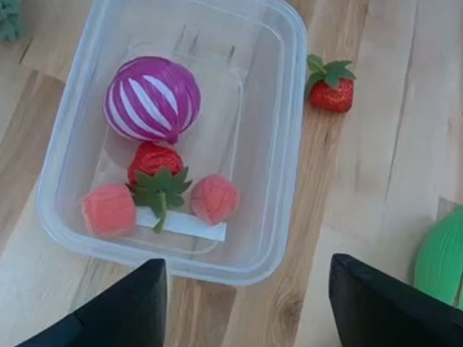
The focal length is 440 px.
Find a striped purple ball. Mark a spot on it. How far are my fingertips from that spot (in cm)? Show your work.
Where the fingertips would meet: pixel (246, 275), depth ≈ 11.0 cm
Striped purple ball: pixel (153, 99), depth ≈ 22.2 cm
Forward = object depth − fingertip depth = 22.2 − 11.0 = 11.2 cm
Right of the fingertips ≈ -3.7 cm
Down from the fingertips ≈ -7.0 cm
Distance = √(forward² + right² + down²) = √(11.2² + (-3.7)² + (-7.0)²) = 13.7 cm
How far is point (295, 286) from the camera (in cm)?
27.1
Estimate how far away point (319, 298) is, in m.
0.273
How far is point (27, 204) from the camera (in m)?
0.241
